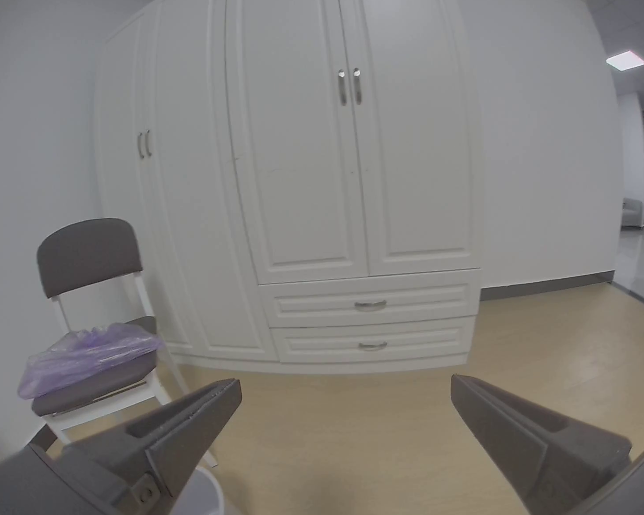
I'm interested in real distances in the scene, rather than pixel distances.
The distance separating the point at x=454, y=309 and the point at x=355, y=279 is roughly 15 inches.
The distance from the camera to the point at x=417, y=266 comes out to 28 inches.
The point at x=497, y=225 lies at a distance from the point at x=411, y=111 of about 38 inches.
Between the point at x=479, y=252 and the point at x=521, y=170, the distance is 34 inches.
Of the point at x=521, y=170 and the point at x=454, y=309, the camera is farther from the point at x=521, y=170.
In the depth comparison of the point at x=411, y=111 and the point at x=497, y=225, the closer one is the point at x=411, y=111.
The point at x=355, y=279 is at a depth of 30 inches.
